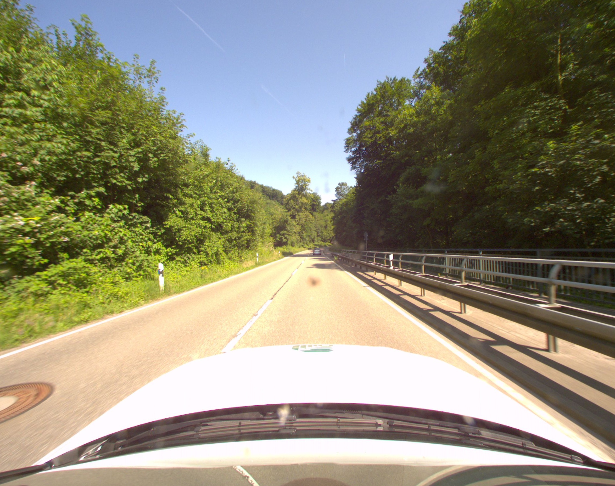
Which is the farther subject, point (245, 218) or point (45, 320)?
point (245, 218)

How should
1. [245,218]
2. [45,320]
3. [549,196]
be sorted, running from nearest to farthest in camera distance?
[45,320], [549,196], [245,218]

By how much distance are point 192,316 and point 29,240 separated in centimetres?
446

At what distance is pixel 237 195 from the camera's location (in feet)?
66.4

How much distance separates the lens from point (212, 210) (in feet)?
51.7

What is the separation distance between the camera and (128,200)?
11.6m

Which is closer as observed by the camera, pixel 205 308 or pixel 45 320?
pixel 45 320

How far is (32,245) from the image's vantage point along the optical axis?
5.76 meters

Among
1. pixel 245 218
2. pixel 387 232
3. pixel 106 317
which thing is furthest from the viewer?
pixel 387 232

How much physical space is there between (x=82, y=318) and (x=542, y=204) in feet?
52.3

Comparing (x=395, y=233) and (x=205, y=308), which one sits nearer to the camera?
(x=205, y=308)

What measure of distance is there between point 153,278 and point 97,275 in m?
3.10

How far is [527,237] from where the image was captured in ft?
51.5

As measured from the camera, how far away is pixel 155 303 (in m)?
7.53

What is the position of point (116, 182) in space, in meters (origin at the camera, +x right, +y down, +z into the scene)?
(-6.85, -2.15, 9.21)

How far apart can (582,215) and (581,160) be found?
130 inches

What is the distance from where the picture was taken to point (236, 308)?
6.72 meters

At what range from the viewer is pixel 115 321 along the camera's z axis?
18.5 feet

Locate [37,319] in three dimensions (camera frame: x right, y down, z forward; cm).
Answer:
(-533, 149, 502)

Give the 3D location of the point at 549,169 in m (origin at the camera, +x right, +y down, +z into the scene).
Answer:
(8.43, -2.52, 8.84)

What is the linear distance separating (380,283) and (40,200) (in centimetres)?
1100

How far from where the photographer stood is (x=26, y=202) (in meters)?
6.51

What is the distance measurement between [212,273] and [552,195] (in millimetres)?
15615
